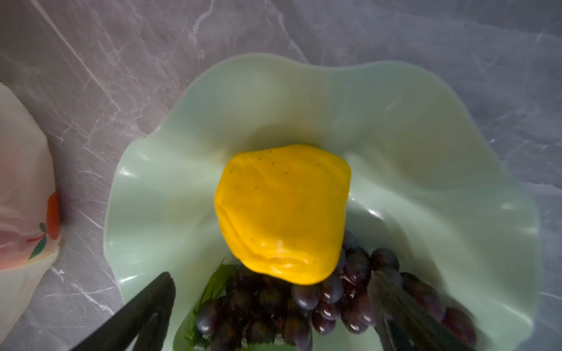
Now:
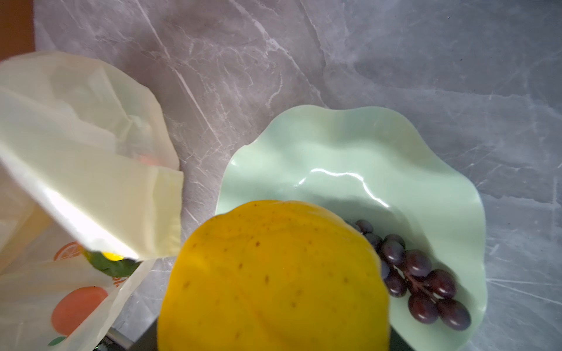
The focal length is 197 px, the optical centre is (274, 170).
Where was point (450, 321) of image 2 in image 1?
out of view
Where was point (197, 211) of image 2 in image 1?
[100, 214]
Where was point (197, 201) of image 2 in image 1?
[96, 200]
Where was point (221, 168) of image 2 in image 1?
[126, 148]
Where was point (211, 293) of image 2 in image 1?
moved
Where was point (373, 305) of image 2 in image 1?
moved
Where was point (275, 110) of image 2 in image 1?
[207, 48]
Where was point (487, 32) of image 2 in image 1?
out of view
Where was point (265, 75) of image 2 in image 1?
out of view
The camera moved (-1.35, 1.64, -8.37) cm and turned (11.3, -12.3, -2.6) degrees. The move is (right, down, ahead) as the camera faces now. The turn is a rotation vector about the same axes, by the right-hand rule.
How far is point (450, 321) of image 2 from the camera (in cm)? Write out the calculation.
Match in image 1: out of view, so can't triangulate
Estimated depth ≈ 14.0 cm
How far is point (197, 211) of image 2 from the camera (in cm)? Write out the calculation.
Match in image 1: (100, 214)
Lens distortion: small
With the camera's turn undone = (100, 214) rotated by (-11.3, 12.3, 2.6) degrees = (155, 241)
Disparity in x = 155 - 197 = -42 px
Pixels from centre = 155 - 274 = -119 px
Depth = (focal length * move right - pixels from centre * move ahead) / disparity = (197 * (-1.35) - (-119) * (-8.37)) / (-42) = (-265.95 - 996.03) / (-42) = -1261.98 / (-42) = 30.0 cm
